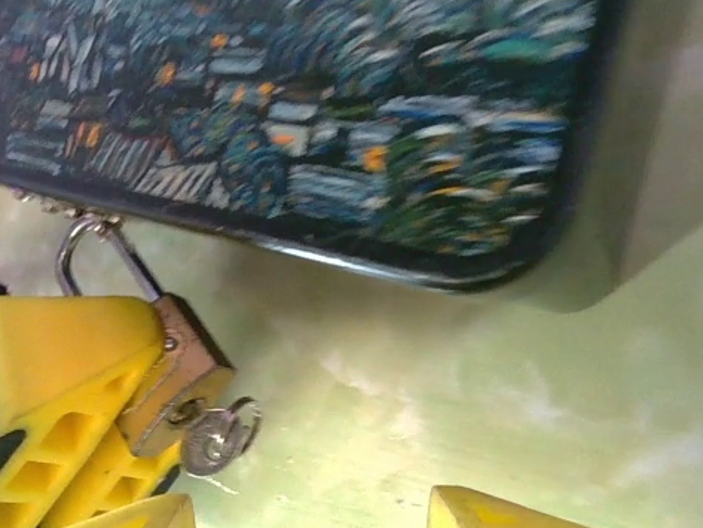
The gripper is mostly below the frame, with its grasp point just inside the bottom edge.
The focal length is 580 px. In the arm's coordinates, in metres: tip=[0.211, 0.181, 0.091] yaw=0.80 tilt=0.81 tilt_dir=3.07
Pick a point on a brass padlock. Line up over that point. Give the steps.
Brass padlock: at (185, 365)
Spot straight below the gripper: (473, 458)
Gap right in the image ≈ -0.040 m
Gap up in the image ≈ 0.027 m
Image right, in the arm's axes = (cos(yaw), sin(yaw)) = (cos(0.80), sin(0.80)) = (0.697, 0.717)
Image up, in the arm's axes = (-sin(yaw), cos(yaw)) = (-0.717, 0.697)
Move = gap right · image right + gap up · image up = -0.040 · (0.697, 0.717) + 0.027 · (-0.717, 0.697) = (-0.047, -0.010) m
Target = tip + move = (0.211, 0.181) + (-0.047, -0.010) = (0.164, 0.171) m
Distance to move = √((-0.047)² + (-0.010)²) = 0.048 m
Already lined up (within 0.02 m)? 0.048 ≥ 0.02, so no
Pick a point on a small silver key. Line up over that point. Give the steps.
Small silver key: at (210, 438)
Spot straight below the gripper: (473, 458)
Gap right in the image ≈ -0.039 m
Gap up in the image ≈ 0.010 m
Image right, in the arm's axes = (cos(yaw), sin(yaw)) = (cos(0.80), sin(0.80)) = (0.697, 0.717)
Image up, in the arm's axes = (-sin(yaw), cos(yaw)) = (-0.717, 0.697)
Move = gap right · image right + gap up · image up = -0.039 · (0.697, 0.717) + 0.010 · (-0.717, 0.697) = (-0.034, -0.021) m
Target = tip + move = (0.211, 0.181) + (-0.034, -0.021) = (0.177, 0.160) m
Distance to move = √((-0.034)² + (-0.021)²) = 0.040 m
Already lined up (within 0.02 m)? 0.040 ≥ 0.02, so no
